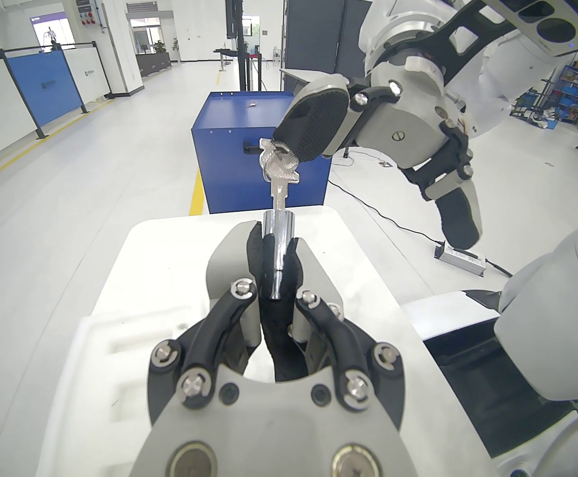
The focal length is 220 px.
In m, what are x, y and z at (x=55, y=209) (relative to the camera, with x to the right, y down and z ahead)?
(-1.799, -0.267, 1.646)

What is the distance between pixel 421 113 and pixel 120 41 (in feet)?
22.111

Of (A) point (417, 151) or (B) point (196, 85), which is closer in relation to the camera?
(A) point (417, 151)

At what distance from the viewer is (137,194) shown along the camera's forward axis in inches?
71.30

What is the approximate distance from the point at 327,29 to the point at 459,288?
3763 millimetres

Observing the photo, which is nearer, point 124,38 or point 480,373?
point 480,373

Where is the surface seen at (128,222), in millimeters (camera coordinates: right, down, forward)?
(-1073, -143, 1539)

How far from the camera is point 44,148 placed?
2.625 meters

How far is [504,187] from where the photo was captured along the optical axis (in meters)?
2.108

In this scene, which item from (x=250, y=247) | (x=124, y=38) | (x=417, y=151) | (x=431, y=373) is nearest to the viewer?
(x=250, y=247)

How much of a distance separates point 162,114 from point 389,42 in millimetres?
4509

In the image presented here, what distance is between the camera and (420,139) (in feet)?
0.484

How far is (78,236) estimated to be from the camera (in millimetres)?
1428

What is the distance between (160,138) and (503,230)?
148.50 inches

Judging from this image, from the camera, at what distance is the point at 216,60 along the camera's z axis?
6.010 m

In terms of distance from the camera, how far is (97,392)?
0.905 feet

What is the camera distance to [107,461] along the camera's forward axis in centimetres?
22.1

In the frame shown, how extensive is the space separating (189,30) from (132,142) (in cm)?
490.2

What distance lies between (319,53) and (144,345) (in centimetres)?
426.3

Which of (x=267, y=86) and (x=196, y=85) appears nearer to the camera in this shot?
(x=267, y=86)

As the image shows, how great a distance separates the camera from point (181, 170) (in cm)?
215.8

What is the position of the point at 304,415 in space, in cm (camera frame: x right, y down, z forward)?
(0.7, 4.4, 5.4)

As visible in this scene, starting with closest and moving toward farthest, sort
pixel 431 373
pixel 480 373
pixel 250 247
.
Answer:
pixel 250 247 → pixel 431 373 → pixel 480 373
